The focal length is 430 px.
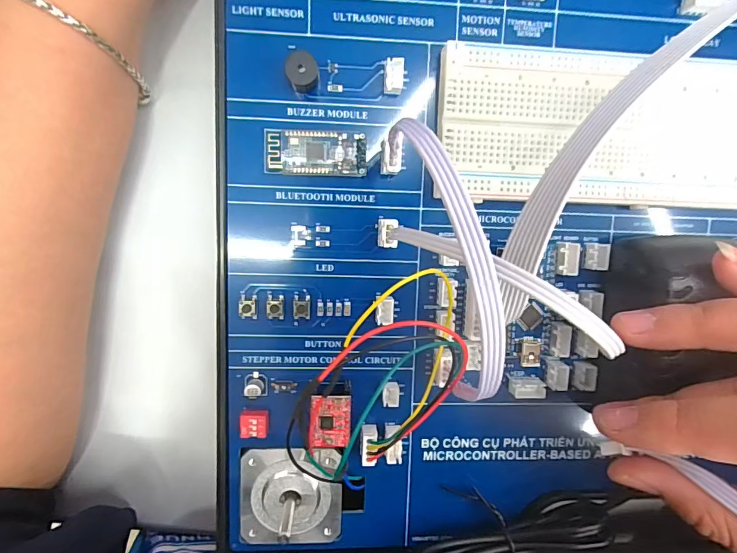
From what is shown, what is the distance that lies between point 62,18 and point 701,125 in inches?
8.90

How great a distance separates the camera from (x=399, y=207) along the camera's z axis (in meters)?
0.17

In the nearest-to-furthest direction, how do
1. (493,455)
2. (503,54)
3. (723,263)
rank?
(723,263) → (503,54) → (493,455)

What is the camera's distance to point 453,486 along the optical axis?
18.4 cm

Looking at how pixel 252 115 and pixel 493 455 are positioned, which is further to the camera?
pixel 493 455

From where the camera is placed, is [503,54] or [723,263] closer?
[723,263]

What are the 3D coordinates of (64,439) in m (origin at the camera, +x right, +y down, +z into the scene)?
(-0.131, 0.070, 0.184)

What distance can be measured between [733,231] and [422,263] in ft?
0.44

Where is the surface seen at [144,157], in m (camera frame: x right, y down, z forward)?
(-0.101, -0.054, 0.193)

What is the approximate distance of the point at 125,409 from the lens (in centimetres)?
20.8

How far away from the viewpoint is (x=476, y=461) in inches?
7.26

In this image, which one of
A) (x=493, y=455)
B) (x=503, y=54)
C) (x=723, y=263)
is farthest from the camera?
(x=493, y=455)

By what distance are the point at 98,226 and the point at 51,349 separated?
51 mm

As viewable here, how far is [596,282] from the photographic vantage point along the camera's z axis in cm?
17.7

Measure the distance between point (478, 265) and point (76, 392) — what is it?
18.5cm

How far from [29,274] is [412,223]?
13.8 centimetres

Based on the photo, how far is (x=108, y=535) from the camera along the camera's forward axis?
175 millimetres

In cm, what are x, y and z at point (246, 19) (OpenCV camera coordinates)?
(-4.4, -9.2, 15.4)

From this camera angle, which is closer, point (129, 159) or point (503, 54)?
point (503, 54)

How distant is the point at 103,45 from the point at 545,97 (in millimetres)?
156

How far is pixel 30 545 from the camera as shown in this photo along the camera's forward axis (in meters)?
0.15

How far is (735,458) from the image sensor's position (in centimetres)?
11.1

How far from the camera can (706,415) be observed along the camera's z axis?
11.6 cm
